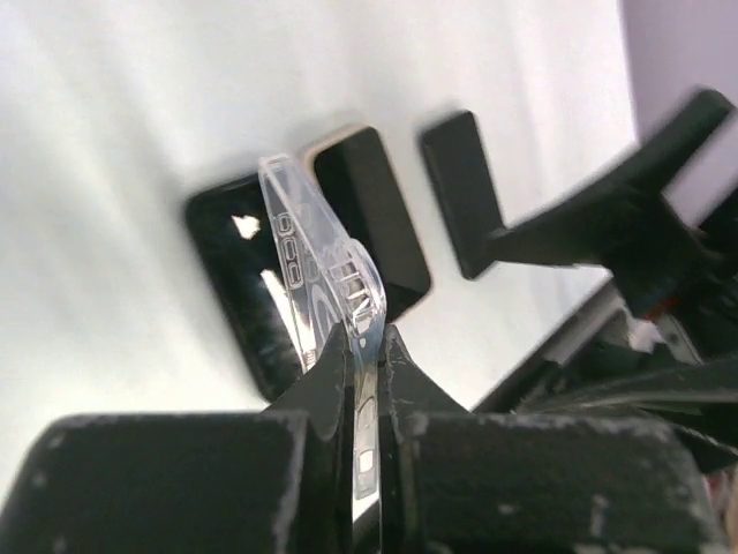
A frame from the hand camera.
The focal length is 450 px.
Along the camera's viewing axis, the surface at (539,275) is fifty-one centimetres out.
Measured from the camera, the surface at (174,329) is twenty-seven centimetres away.
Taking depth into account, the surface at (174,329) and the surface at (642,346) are sixty-six centimetres apart.
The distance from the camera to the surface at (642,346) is sixty-seven centimetres.
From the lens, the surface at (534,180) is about forty-nine centimetres away.
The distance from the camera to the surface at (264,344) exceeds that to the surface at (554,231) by six centimetres.
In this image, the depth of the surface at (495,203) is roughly forty-four centimetres.
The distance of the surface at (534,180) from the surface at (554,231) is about twenty-eight centimetres.
